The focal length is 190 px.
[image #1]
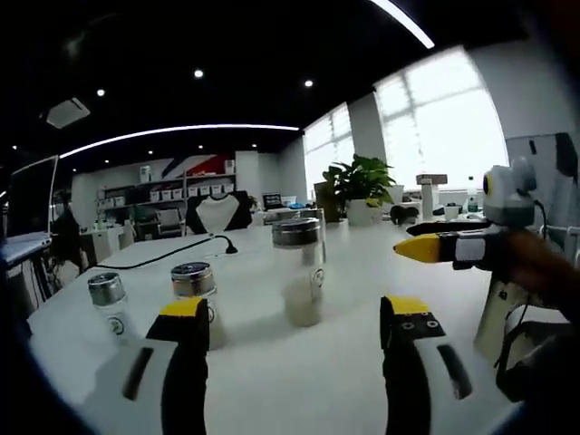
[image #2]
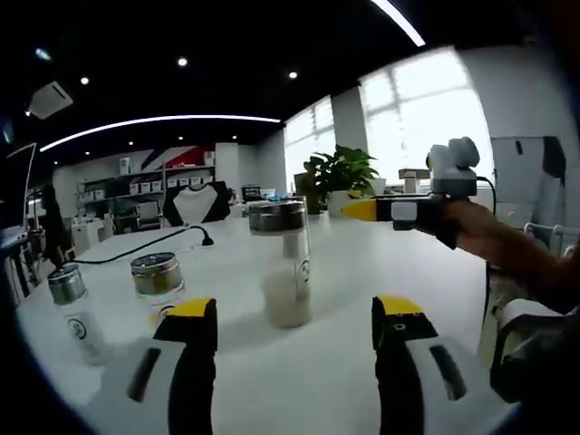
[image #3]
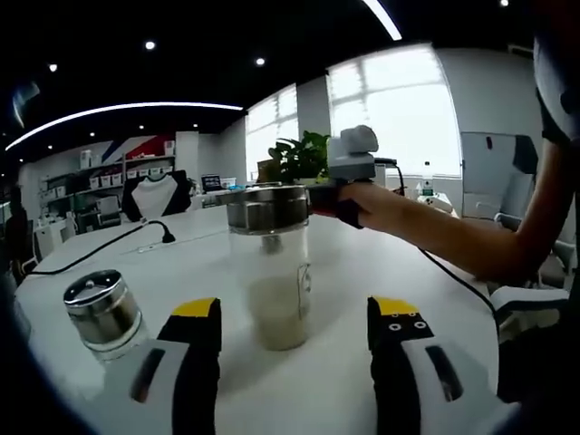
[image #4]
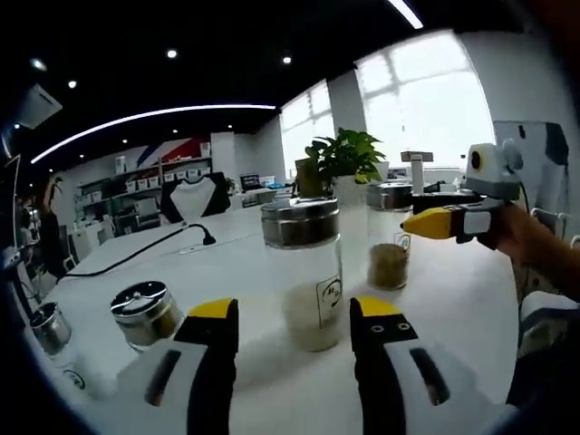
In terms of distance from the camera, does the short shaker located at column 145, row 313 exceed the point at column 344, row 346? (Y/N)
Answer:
N
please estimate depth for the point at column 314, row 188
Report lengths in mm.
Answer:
About 1036 mm.
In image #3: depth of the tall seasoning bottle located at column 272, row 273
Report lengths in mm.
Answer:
It's roughly 109 mm from the lens.
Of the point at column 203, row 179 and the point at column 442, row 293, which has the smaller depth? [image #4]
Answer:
I'd say the point at column 442, row 293.
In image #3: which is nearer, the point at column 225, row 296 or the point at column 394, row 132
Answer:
The point at column 225, row 296.
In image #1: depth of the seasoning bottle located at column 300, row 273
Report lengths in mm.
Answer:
It's about 191 mm away.
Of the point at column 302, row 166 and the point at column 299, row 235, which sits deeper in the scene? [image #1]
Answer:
The point at column 302, row 166, by depth.
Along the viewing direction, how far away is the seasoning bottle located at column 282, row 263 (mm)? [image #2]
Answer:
161 mm or so.
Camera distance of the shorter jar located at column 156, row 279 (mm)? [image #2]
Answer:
106 mm, roughly.
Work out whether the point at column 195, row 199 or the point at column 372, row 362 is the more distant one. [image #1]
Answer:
The point at column 195, row 199.
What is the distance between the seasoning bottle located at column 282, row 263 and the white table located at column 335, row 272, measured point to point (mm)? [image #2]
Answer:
roughly 165 mm
